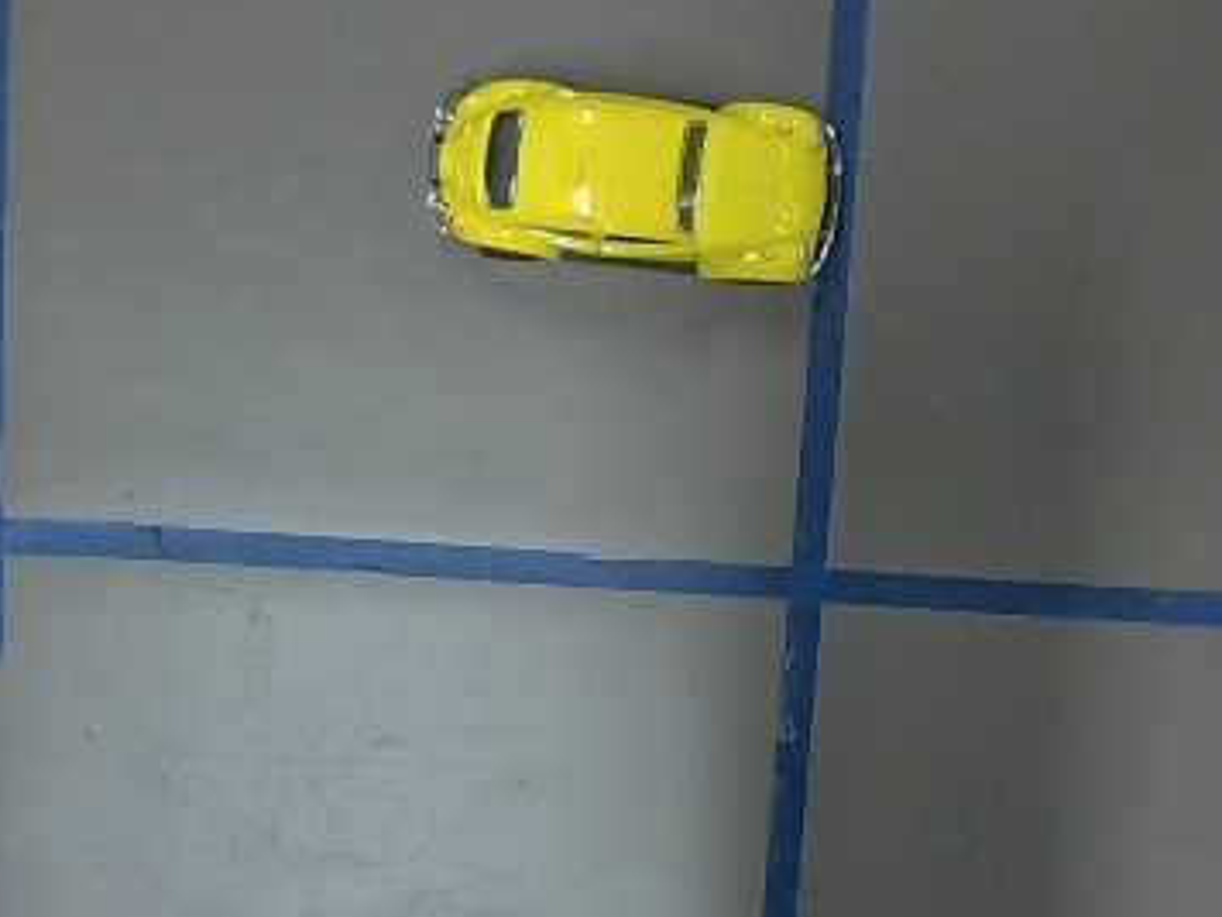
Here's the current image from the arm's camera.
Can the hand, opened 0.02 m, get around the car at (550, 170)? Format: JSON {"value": false}
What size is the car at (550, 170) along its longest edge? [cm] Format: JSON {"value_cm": 11.1}
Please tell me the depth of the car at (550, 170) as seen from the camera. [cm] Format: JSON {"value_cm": 41.6}
